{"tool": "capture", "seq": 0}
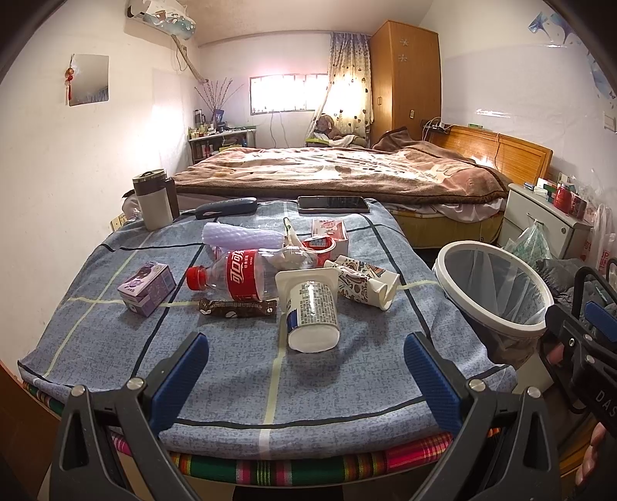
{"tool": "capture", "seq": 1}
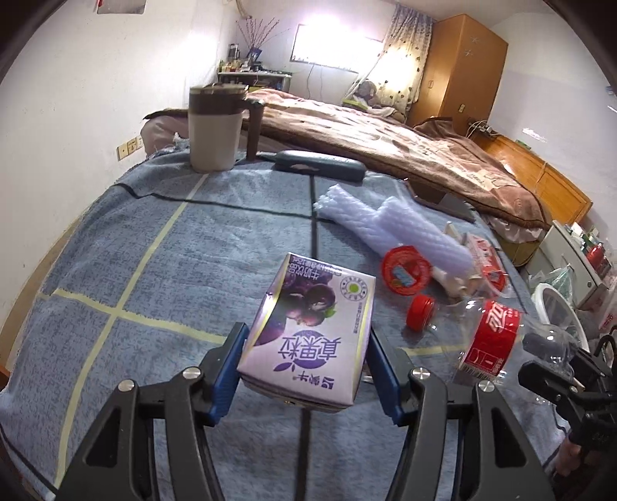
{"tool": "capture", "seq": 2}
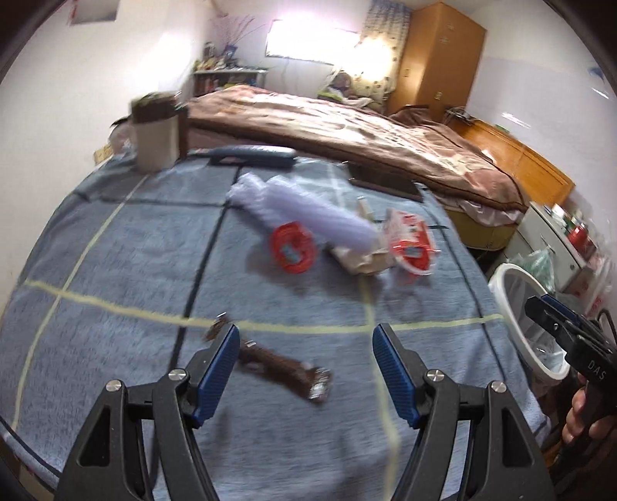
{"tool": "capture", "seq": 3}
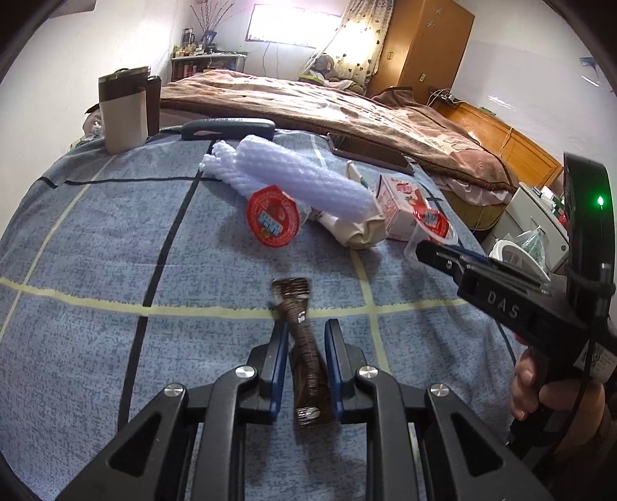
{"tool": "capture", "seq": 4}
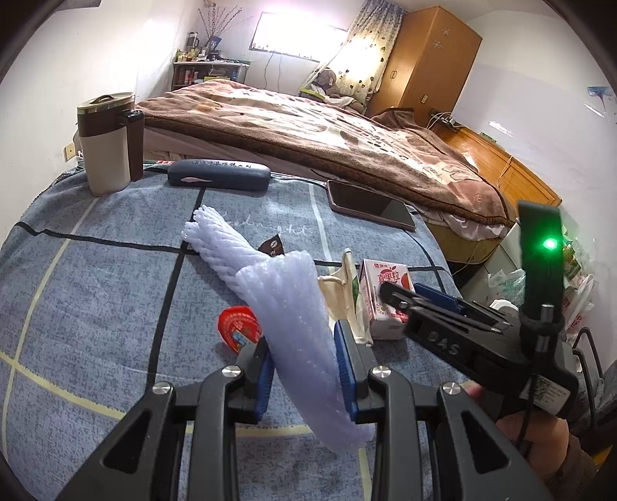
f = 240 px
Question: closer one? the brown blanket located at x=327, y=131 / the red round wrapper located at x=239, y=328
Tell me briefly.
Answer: The red round wrapper, I think.

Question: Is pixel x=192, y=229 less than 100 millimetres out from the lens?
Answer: No.

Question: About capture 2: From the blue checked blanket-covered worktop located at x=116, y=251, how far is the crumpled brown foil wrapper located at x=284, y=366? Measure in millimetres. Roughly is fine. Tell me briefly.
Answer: Approximately 210 millimetres.

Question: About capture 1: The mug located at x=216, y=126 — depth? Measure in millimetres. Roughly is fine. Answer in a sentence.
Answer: Its depth is about 265 millimetres.

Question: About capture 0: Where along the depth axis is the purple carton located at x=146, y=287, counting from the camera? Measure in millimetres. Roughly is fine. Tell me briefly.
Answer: 249 millimetres.

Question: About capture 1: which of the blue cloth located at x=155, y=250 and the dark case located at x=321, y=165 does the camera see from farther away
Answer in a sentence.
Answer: The dark case, it's more distant.

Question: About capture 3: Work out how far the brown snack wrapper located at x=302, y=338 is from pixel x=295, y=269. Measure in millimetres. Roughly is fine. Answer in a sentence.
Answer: That's roughly 62 millimetres.

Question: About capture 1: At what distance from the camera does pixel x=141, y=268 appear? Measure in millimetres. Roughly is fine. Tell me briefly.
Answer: Approximately 173 millimetres.

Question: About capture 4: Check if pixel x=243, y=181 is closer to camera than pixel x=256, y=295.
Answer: No.

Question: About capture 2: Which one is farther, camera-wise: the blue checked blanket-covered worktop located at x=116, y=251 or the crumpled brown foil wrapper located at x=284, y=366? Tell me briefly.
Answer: The blue checked blanket-covered worktop, I'd say.

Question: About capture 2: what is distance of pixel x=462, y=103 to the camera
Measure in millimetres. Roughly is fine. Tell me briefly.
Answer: Roughly 1491 millimetres from the viewpoint.

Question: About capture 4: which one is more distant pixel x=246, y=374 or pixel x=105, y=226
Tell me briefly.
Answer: Pixel x=105, y=226, by depth.

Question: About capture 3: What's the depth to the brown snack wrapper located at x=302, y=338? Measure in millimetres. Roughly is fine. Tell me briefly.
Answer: Around 125 millimetres.

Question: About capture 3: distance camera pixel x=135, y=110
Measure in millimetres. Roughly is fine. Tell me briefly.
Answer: 209 millimetres or so.

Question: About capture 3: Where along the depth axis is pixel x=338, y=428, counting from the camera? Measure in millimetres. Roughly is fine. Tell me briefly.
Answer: 106 millimetres.

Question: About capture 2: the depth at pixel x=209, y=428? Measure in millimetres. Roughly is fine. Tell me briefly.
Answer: Close to 116 millimetres.

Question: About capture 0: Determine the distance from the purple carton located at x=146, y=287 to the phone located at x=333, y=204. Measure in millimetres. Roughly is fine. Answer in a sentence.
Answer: The distance is about 416 millimetres.

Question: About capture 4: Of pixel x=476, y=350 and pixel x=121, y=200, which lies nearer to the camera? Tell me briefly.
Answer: Pixel x=476, y=350.

